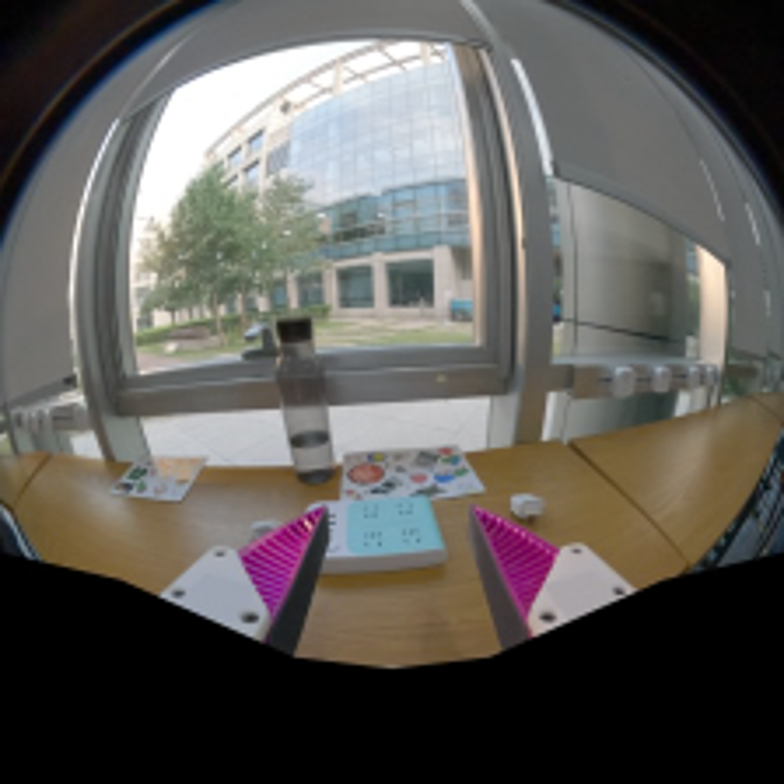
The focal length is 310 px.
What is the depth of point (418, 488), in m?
0.437
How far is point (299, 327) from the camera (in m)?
0.395
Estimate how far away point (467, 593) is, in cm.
25.5
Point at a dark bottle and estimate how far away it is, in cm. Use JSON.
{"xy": [299, 372], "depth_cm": 40.7}
